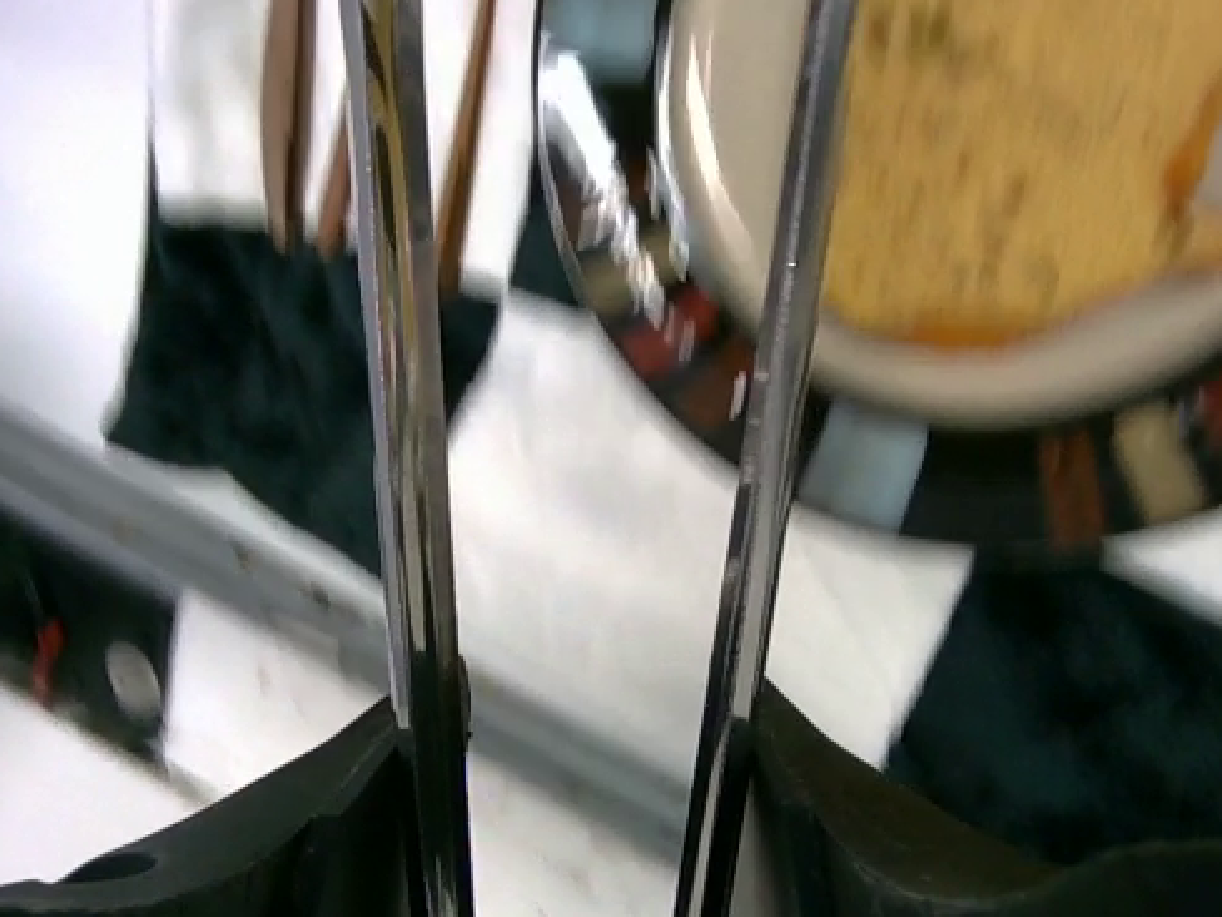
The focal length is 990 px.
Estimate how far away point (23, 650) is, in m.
0.437
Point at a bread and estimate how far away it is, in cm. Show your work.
Location: (1045, 88)
Opposite edges: (845, 142), (1210, 142)
Size in pixels = 1210 - 845 = 365 px
Real size ≈ 7.2 cm
Depth = focal length × real size / size in pixels = 990 × 7.2 / 365 = 19.5 cm
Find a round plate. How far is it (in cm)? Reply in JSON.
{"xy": [1188, 397], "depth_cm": 21.5}
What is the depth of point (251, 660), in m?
0.400
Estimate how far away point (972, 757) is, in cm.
26.6
